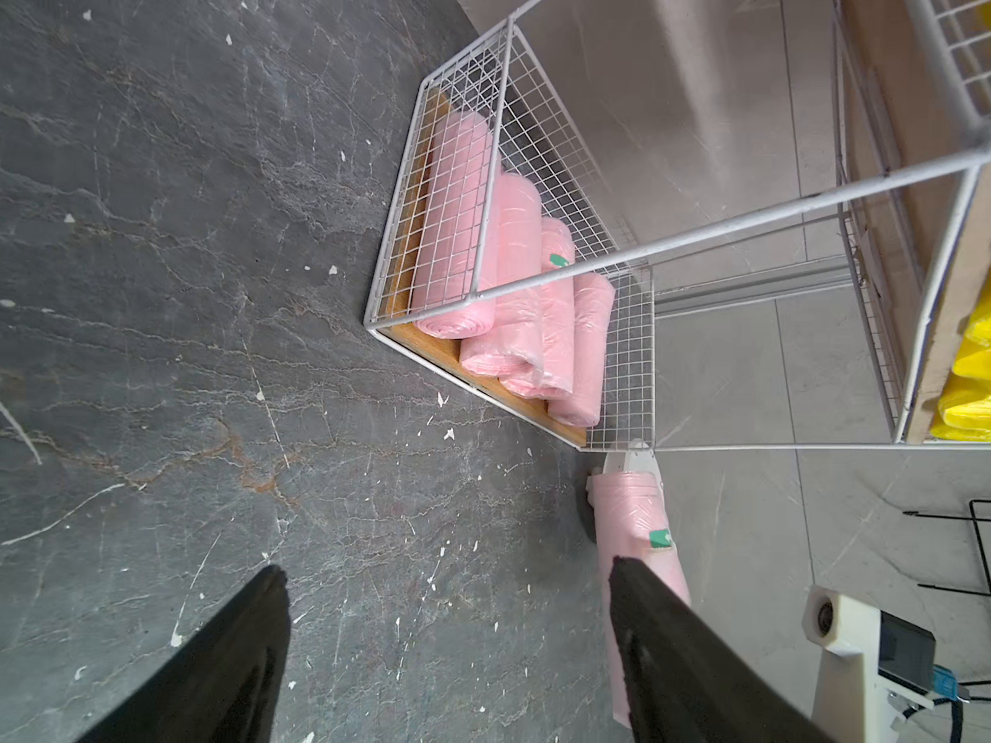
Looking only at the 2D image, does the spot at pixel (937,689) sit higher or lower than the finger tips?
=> lower
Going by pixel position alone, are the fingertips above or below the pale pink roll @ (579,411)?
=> below
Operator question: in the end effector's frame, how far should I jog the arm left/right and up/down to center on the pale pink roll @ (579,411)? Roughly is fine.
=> 109 mm right, 113 mm down
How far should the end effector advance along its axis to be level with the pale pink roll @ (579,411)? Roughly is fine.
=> 236 mm
